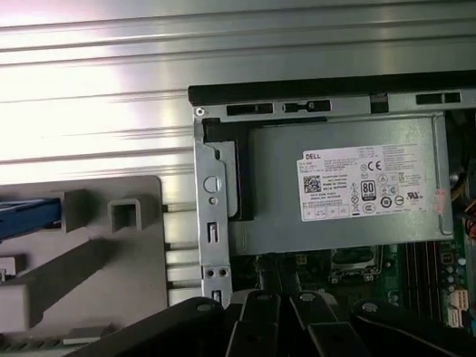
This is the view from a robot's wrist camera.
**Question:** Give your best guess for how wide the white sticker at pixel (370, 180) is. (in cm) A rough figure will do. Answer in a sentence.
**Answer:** I'd say 4cm.

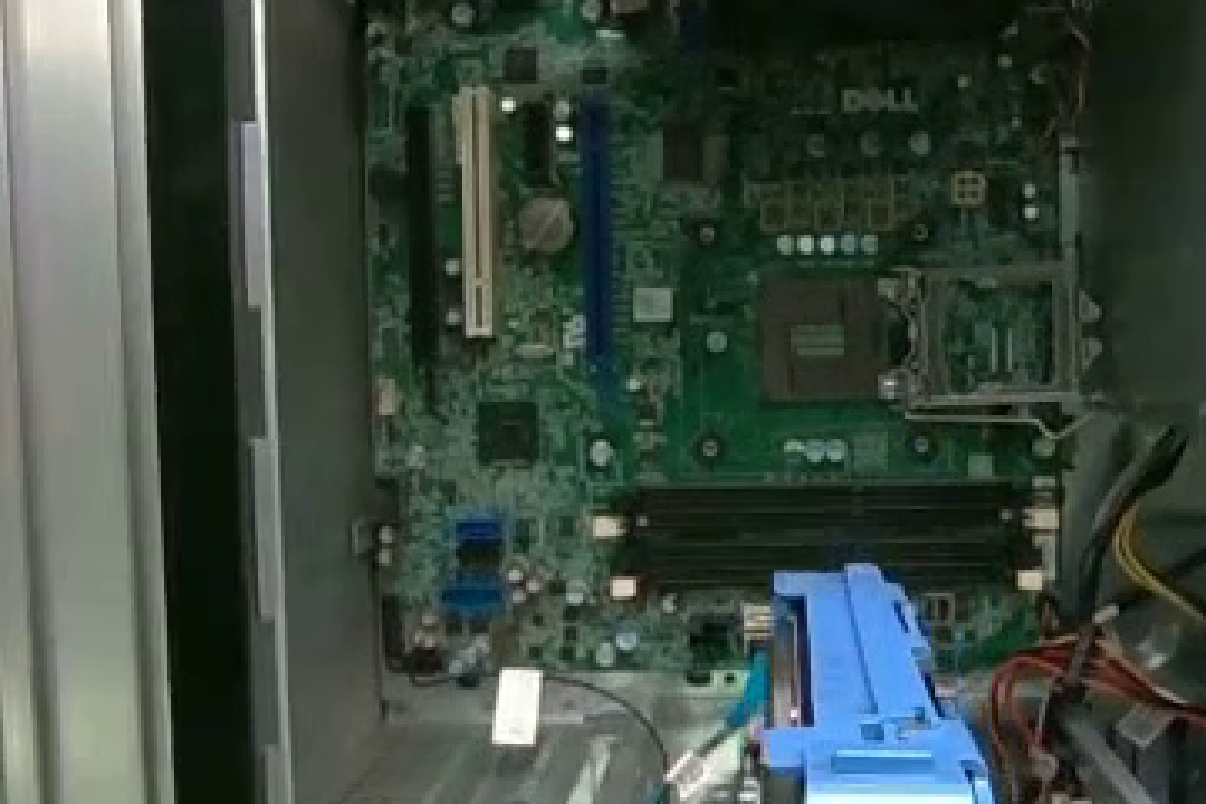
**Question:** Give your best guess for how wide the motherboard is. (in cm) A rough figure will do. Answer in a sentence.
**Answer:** I'd say 25cm.

